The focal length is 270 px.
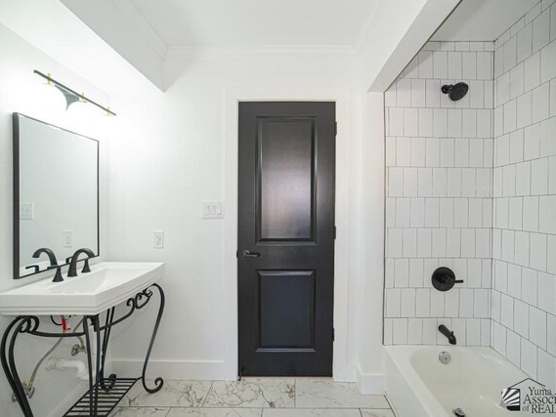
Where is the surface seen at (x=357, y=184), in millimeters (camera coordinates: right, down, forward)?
(545, -168, 1862)

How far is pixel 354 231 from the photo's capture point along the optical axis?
1876 mm

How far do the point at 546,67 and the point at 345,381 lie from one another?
86.8 inches

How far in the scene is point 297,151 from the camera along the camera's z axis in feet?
6.26

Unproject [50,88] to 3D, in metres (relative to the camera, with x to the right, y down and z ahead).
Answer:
(-1.26, -0.67, 1.51)

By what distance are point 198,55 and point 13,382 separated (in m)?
2.08

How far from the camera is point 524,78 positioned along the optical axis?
1.55 m

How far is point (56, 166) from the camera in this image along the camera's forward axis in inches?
61.2

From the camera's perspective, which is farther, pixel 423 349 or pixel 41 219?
pixel 423 349

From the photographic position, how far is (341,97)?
73.6 inches

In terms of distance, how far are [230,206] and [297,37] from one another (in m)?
1.20

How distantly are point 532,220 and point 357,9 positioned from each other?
152cm

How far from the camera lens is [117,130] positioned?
195 centimetres

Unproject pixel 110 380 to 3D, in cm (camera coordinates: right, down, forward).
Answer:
(-114, 118, 186)

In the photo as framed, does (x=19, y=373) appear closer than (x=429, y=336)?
Yes

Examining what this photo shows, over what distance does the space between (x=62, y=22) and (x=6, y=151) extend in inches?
26.7

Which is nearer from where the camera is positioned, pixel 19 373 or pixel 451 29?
pixel 19 373

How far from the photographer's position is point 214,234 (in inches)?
76.0

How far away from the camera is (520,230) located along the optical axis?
157 cm

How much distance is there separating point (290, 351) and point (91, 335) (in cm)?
138

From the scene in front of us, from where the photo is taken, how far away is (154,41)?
1757 mm
